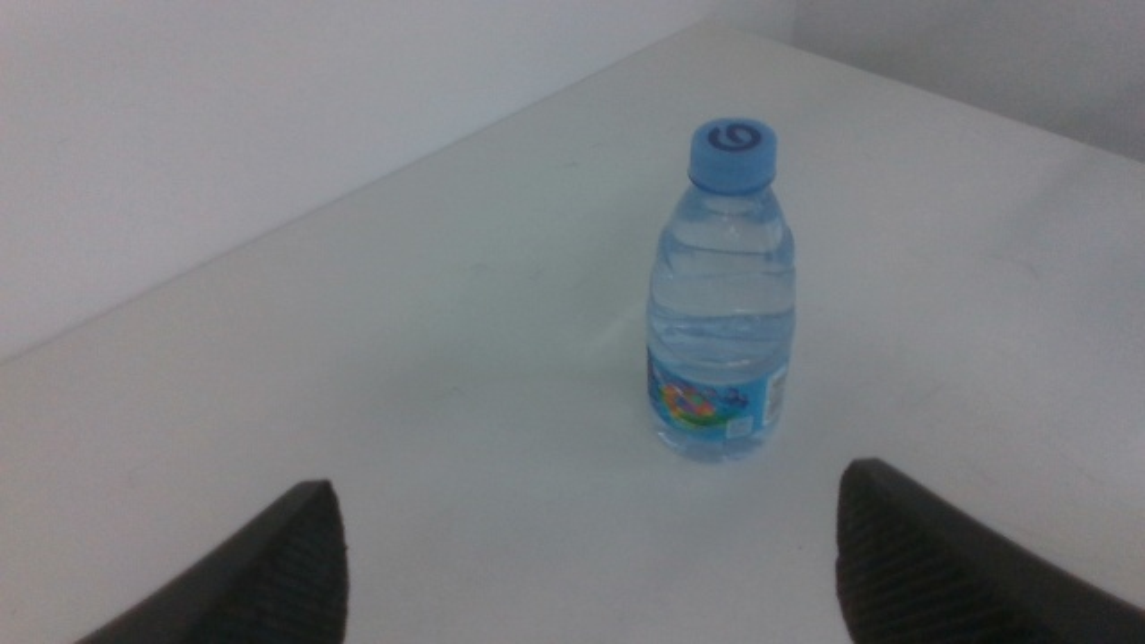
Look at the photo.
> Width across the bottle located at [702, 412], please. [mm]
roughly 61 millimeters
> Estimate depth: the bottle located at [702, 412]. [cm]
roughly 37.4 centimeters
